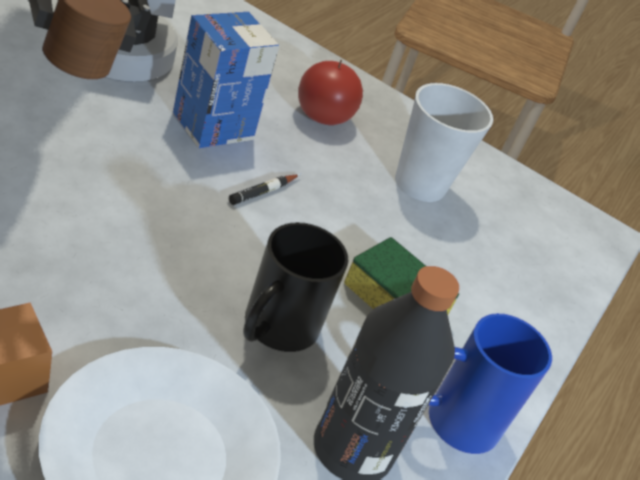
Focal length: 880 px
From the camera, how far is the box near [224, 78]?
903 millimeters
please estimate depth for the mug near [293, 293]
729 millimeters
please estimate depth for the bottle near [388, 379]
615 millimeters
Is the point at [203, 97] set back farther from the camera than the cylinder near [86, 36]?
Yes
